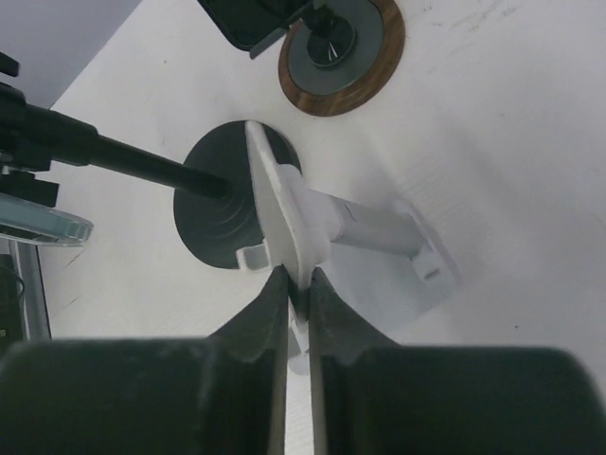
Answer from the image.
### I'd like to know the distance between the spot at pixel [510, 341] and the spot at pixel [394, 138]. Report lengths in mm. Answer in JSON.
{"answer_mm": 131}

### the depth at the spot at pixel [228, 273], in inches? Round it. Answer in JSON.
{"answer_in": 11}

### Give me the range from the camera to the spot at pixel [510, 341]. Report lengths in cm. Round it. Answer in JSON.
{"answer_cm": 19}

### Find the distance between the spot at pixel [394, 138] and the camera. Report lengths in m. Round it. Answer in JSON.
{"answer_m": 0.23}

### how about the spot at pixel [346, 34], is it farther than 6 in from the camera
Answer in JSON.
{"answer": true}

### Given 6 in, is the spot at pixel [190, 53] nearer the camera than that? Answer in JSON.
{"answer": false}

